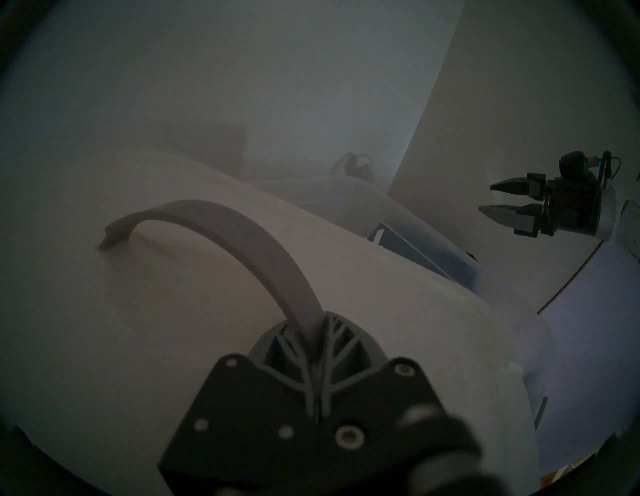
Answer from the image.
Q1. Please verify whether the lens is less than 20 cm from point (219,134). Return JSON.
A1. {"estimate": false}

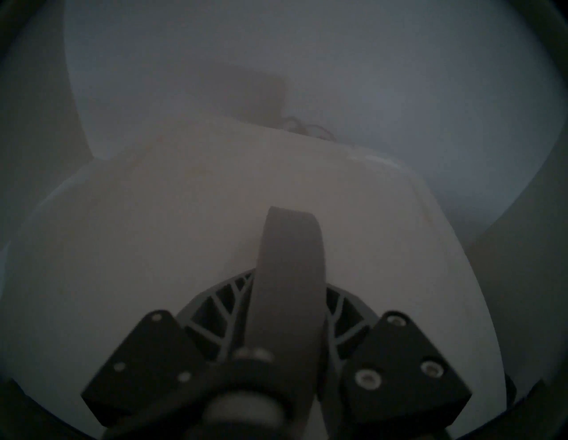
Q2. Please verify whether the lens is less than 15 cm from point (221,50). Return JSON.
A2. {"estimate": false}

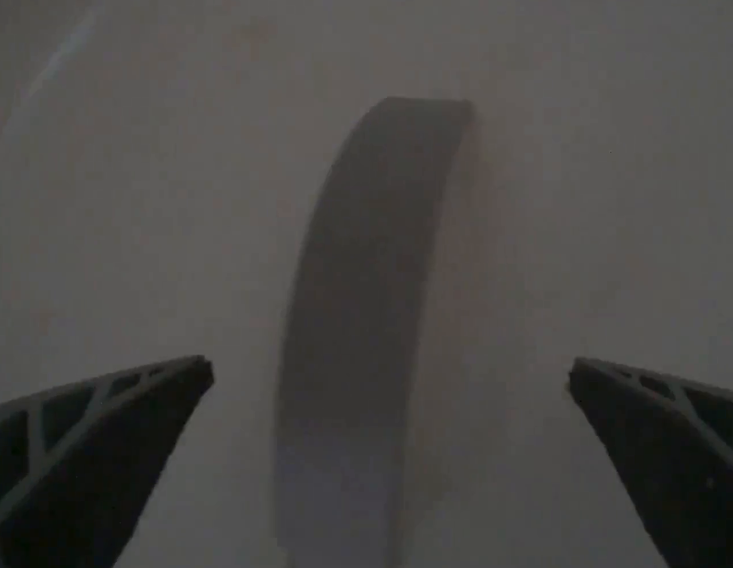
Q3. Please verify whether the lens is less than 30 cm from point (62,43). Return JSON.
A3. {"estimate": false}

